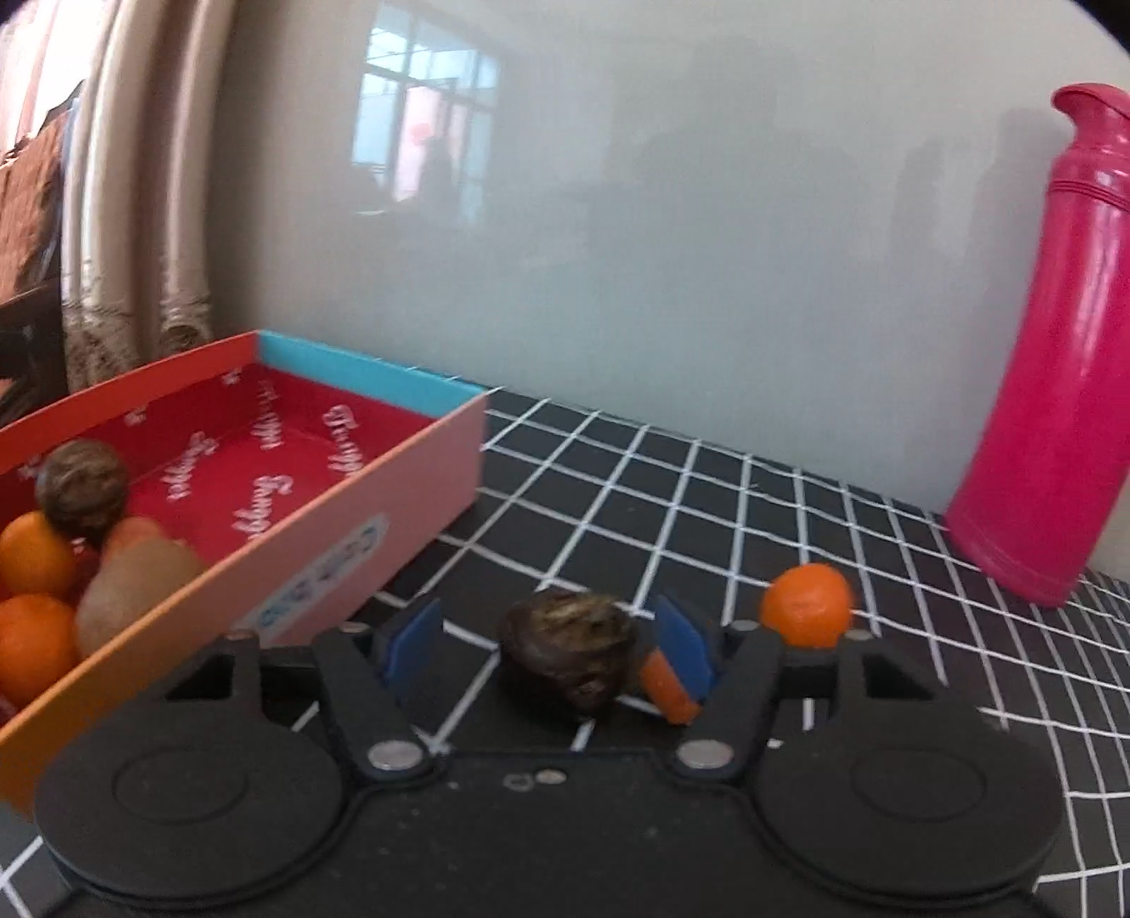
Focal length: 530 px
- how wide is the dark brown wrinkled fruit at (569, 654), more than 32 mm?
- yes
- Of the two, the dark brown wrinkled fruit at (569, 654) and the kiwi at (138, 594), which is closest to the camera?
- The kiwi is nearer the lens.
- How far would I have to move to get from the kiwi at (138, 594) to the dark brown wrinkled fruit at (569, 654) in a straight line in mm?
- Approximately 131 mm.
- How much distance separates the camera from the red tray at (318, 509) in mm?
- I'd say 144 mm.
